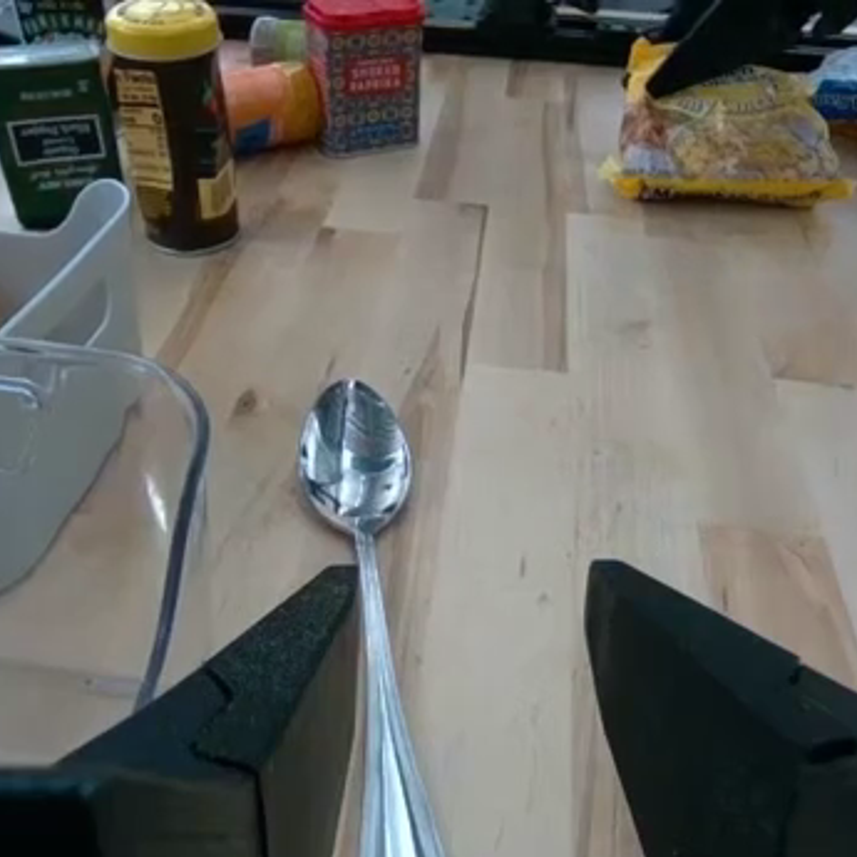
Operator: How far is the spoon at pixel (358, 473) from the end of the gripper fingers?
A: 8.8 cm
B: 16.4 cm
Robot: B
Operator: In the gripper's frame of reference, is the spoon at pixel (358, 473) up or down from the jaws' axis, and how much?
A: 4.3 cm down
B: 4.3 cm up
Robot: A
